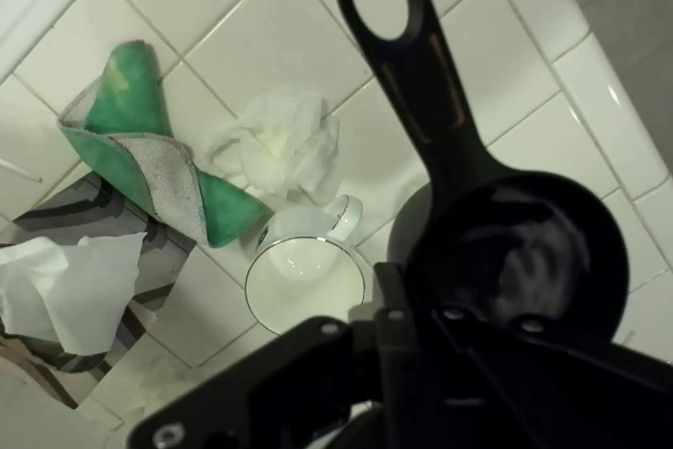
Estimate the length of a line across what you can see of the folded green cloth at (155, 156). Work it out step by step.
Physical size ~ 17.4 cm
Edge pixels: (98, 78), (222, 247)
Apparent size = sqrt((222 - 98)**2 + (247 - 78)**2) = 210 px
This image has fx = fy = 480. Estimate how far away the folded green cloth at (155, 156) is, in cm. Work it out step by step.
Distance from the camera = focal length * physical size / apparent size = 480 * 17.4 / 210 = 39.8 cm
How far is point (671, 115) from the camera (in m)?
1.360
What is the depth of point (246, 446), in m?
0.086
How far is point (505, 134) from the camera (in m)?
0.418
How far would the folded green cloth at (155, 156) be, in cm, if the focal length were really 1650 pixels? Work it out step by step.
Distance from the camera = focal length * physical size / apparent size = 1650 * 17.4 / 210 = 136.7 cm
